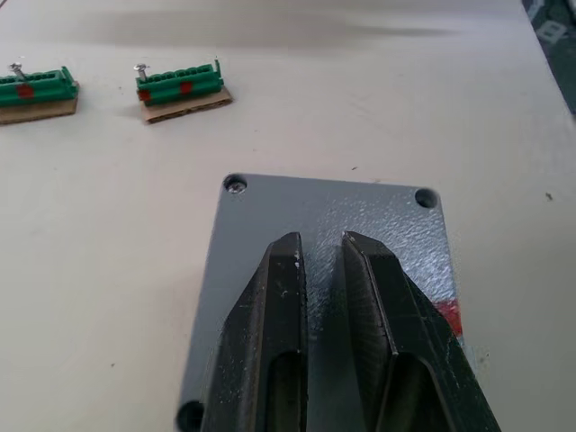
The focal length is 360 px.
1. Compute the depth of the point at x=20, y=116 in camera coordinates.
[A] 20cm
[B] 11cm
A
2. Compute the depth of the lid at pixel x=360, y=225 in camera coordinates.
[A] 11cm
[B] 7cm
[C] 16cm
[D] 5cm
A
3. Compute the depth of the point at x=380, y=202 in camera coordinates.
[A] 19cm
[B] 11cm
B
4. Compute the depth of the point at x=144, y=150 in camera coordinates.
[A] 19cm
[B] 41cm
A
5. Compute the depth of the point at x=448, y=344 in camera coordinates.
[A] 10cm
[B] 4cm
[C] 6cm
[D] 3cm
C
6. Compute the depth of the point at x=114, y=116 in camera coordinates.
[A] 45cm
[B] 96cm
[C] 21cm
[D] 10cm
C
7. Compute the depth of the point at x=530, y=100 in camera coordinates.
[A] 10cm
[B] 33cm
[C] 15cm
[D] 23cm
D
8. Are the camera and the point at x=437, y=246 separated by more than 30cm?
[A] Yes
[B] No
B
